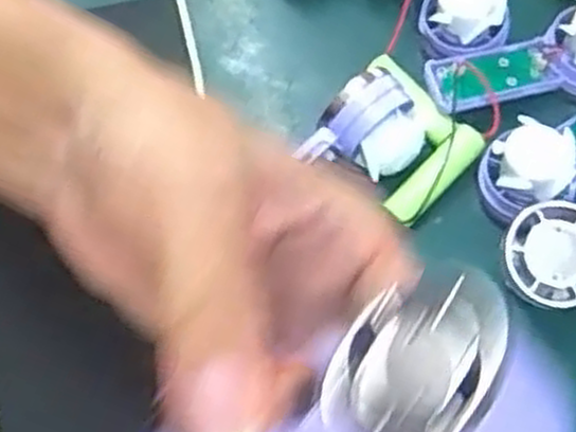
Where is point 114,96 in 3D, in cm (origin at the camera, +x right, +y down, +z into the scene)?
(-4.8, -3.4, 24.5)

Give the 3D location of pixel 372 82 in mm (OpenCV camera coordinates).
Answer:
(35, -55, 346)

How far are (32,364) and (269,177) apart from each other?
16.6cm

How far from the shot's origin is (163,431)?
0.208m

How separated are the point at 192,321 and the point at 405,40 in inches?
9.23

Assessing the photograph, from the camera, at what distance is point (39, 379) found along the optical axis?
350 millimetres

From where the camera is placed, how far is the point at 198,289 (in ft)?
0.659

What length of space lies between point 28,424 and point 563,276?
0.696 ft

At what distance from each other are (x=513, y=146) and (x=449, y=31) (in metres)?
0.070

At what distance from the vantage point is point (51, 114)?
0.264m

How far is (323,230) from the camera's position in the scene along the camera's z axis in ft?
0.776

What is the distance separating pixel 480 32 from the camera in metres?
0.362

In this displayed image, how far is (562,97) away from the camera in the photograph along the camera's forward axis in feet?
1.203

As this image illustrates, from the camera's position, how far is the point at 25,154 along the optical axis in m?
0.272

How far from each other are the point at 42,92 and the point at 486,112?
7.31 inches

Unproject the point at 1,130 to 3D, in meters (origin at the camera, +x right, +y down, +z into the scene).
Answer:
(-0.089, -0.027, 0.277)

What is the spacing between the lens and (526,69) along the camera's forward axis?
0.366 m
